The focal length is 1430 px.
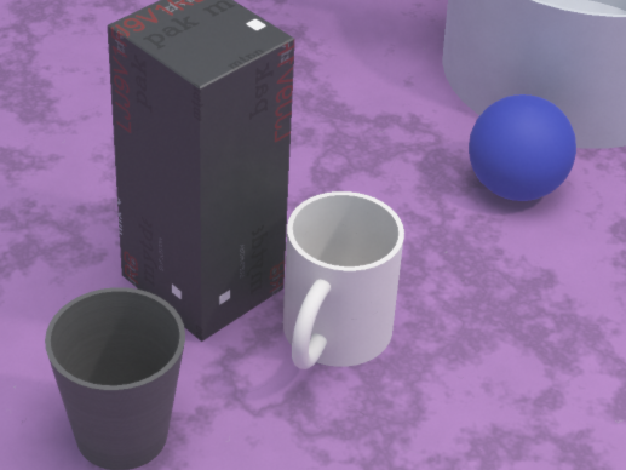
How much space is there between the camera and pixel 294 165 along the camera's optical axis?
100.6 cm

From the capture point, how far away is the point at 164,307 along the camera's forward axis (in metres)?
0.787

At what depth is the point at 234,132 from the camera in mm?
788

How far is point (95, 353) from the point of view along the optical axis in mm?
811

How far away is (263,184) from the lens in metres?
0.835

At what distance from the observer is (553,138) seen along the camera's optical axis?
94.2 centimetres

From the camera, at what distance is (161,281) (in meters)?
0.879

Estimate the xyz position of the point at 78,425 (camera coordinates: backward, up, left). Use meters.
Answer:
(-0.781, -0.104, 0.128)

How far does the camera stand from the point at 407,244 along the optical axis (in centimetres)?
95.1

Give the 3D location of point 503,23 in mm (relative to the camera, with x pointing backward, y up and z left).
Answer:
(-992, 146, -131)

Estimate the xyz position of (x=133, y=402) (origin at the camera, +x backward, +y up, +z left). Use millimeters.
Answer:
(-753, -88, 94)

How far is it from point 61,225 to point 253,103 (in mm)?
221

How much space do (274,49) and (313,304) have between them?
0.477 ft

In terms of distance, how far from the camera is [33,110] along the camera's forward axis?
103.8 centimetres
